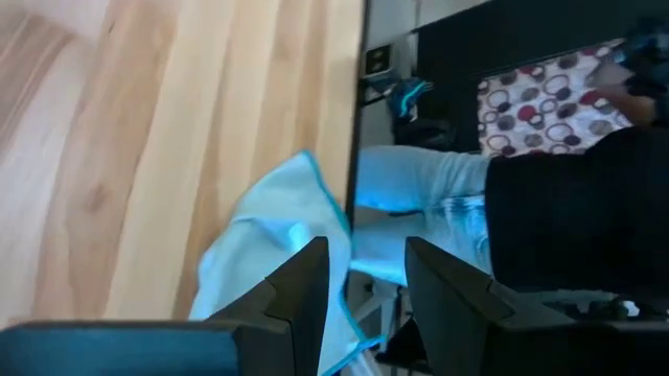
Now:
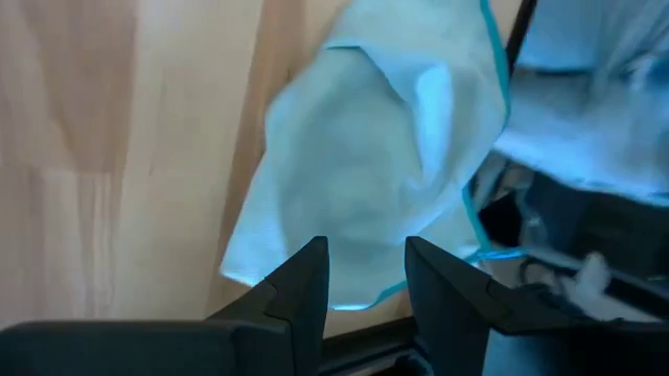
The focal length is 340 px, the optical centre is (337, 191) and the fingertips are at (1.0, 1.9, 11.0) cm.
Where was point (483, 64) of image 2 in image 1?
[329, 218]
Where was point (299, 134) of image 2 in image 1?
[221, 273]
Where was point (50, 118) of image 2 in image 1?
[68, 284]
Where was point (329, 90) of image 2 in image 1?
[237, 246]
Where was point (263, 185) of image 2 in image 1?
[201, 306]
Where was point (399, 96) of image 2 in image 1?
[280, 243]
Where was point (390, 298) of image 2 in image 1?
out of view
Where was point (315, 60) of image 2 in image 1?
[227, 229]
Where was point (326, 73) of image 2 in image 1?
[234, 236]
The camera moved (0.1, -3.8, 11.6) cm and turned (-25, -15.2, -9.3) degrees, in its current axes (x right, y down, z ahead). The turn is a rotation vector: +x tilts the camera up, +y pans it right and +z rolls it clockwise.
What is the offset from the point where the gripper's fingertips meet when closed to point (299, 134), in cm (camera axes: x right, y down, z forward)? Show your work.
Same point in image 1: (221, 273)
Lens distortion: small, but the shift is too small to rely on once the turn is undone
Depth ≈ 15.9 cm
Right of the camera = (x - centre x) × depth / focal length = (299 - 337) × 15.9 / 340 = -1.8 cm
Down from the camera = (y - centre y) × depth / focal length = (134 - 191) × 15.9 / 340 = -2.7 cm
From the fingertips = (right, down, depth) - fingertips = (-1.8, -2.7, 15.9) - (1.0, 1.9, 11.0) = (-2.8, -4.6, 4.9) cm
Between the fingers? no
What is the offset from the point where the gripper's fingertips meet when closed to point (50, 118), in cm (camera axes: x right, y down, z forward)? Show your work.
Same point in image 1: (68, 284)
Lens distortion: small
Without the rotation = (68, 284) rotated by (25, 15.2, 9.3) degrees = (193, 98)
Parallax in x = 193 - 50 = 143 px
Pixels from centre = 193 - 337 = -144 px
Depth = (focal length × move right - pixels from centre × move ahead) / parallax = (340 × 0.1 - (-144) × 11.6) / 143 = (34 - (-1670.4)) / 143 = 1704.4 / 143 = 11.9 cm
Right of the camera ≈ -10.2 cm
Down from the camera ≈ -2.6 cm
From the fingertips = (right, down, depth) - fingertips = (-10.2, -2.6, 11.9) - (1.0, 1.9, 11.0) = (-11.2, -4.5, 0.9) cm
Between the fingers? no
